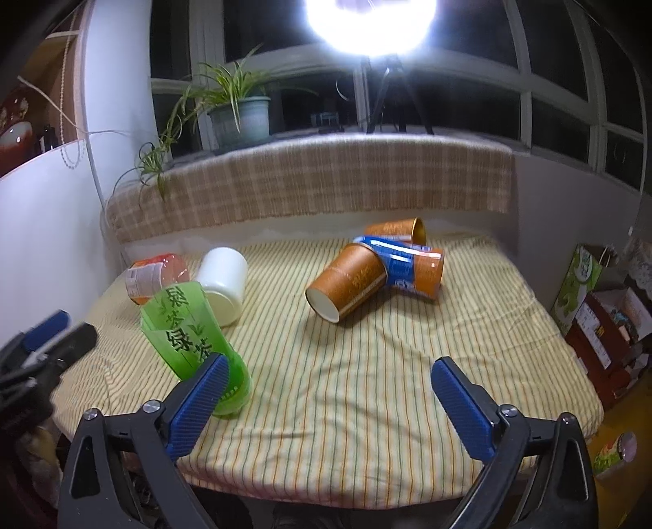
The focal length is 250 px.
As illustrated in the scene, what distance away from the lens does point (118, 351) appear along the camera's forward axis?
27.9 cm

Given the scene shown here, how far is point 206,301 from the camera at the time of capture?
0.576 feet

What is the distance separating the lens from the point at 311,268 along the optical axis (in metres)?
0.414

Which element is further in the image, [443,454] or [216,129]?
[216,129]

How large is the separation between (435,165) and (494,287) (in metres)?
0.231

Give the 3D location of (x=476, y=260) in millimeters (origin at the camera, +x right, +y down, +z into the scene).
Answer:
(253, -36, 374)

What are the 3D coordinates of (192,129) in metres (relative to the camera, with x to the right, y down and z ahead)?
(-0.632, -0.708, 0.885)

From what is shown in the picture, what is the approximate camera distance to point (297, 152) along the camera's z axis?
39.1 centimetres

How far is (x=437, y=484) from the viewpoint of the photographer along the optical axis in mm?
137

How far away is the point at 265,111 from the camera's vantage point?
0.470m

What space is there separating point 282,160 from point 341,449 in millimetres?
426

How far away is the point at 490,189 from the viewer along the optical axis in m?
0.385

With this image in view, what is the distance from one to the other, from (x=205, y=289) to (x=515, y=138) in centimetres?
150.0

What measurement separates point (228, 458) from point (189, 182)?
0.478 m

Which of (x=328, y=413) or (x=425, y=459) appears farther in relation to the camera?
(x=328, y=413)

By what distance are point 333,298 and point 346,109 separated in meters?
1.052

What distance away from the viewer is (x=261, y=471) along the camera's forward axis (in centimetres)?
16.2

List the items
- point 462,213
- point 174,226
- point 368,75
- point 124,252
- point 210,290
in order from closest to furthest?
point 210,290 < point 462,213 < point 174,226 < point 124,252 < point 368,75

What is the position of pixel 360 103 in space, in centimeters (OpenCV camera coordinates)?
(14.4, -78.7, 89.8)

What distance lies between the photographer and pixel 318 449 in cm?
17.9

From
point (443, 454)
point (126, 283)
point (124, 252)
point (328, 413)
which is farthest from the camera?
point (124, 252)

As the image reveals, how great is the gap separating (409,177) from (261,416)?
422mm

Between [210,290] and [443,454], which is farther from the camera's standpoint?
[210,290]
